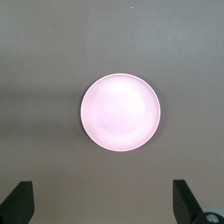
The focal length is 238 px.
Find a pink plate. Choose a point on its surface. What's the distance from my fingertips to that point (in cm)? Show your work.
Where the fingertips would meet: at (103, 185), depth: about 16.4 cm
Pink plate: at (120, 112), depth: about 59.9 cm
Ahead = object depth - fingertip depth = 59.9 - 16.4 = 43.5 cm
Right of the fingertips: about 1.5 cm
Down from the fingertips: about -2.4 cm
Straight-line distance = sqrt(ahead^2 + right^2 + down^2) = sqrt(43.5^2 + 1.5^2 + (-2.4)^2) = 43.6 cm
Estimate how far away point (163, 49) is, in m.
0.580
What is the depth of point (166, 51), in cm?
58.0
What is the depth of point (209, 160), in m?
0.622
